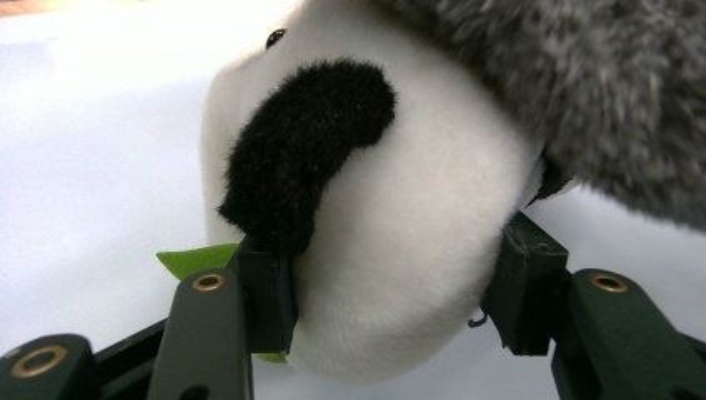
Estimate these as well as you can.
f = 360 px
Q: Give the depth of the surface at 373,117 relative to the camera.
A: About 2.8 in
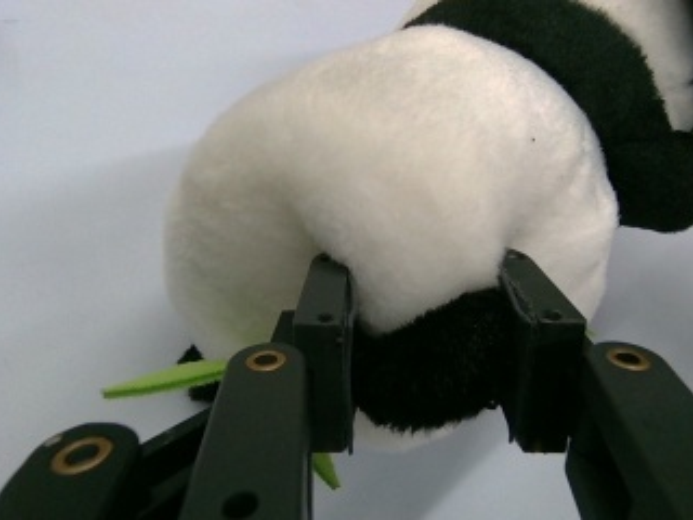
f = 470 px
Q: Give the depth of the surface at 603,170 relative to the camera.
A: About 4.4 in
